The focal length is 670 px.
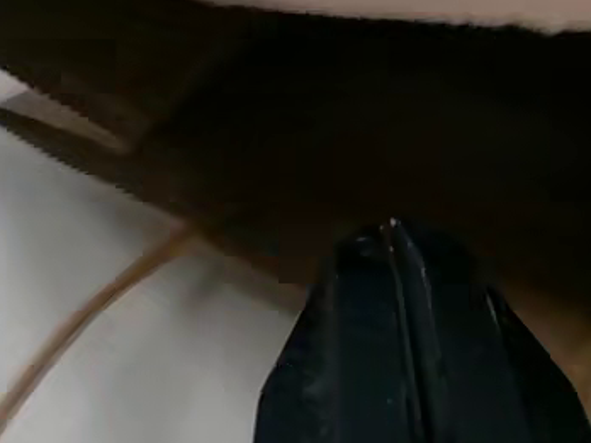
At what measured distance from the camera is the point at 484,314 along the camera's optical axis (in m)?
0.072

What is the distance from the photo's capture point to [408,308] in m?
0.072

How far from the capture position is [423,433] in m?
0.062

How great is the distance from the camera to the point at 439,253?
0.268ft

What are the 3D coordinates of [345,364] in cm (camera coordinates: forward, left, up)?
(6.6, -0.5, -1.4)

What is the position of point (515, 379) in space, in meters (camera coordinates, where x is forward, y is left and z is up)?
(0.066, -0.022, -0.015)

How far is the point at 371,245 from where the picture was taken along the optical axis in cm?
8.4

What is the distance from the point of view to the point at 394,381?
0.065 metres

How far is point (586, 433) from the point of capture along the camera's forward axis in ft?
0.212

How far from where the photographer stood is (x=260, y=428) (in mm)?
67

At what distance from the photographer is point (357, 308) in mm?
72
